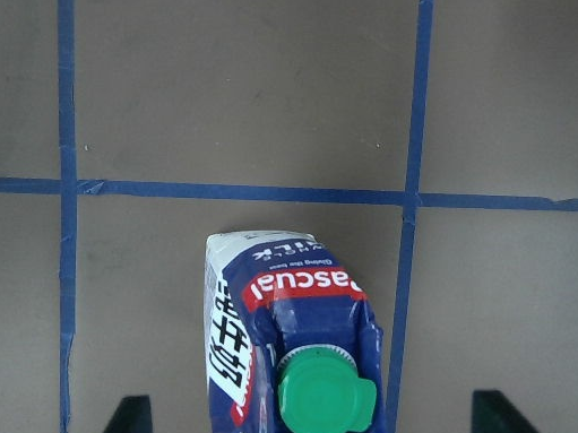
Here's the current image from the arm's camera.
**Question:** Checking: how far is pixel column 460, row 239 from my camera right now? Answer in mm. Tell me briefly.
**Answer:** 393 millimeters, roughly.

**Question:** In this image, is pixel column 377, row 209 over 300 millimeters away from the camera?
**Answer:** yes

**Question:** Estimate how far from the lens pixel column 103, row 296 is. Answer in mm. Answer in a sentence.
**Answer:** It's 360 millimeters away.

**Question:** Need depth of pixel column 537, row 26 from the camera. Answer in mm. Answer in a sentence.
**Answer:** Its depth is about 377 millimeters.

